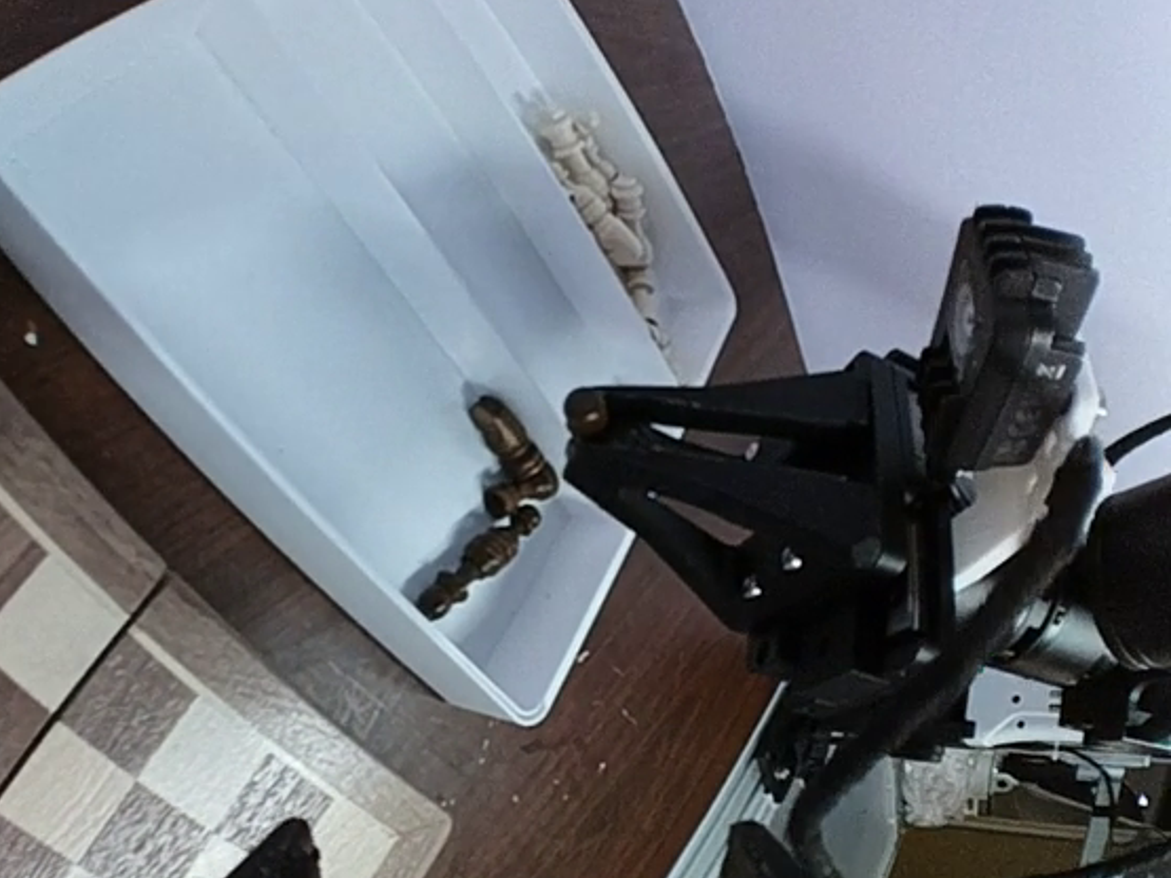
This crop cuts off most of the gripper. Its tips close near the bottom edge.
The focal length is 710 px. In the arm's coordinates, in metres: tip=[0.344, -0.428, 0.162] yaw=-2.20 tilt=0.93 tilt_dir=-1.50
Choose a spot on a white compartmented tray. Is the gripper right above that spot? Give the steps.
White compartmented tray: pixel (277, 191)
Going straight down, the gripper lands at: (202, 714)
Offset right in the picture ≈ 0.020 m
Offset up in the picture ≈ 0.173 m
Picture right, in the arm's axes = (cos(yaw), sin(yaw)) = (cos(-2.20), sin(-2.20)) = (-0.589, -0.808)
Picture up, in the arm's axes = (-sin(yaw), cos(yaw)) = (0.808, -0.589)
Move = offset right · picture right + offset up · picture up = 0.020 · (-0.589, -0.808) + 0.173 · (0.808, -0.589) = (0.128, -0.118) m
New position = tip + move = (0.344, -0.428) + (0.128, -0.118) = (0.472, -0.546) m
Distance to move = √(0.128² + (-0.118)²) = 0.174 m
Lined up (within 0.02 m)? 0.174 ≥ 0.02, so no
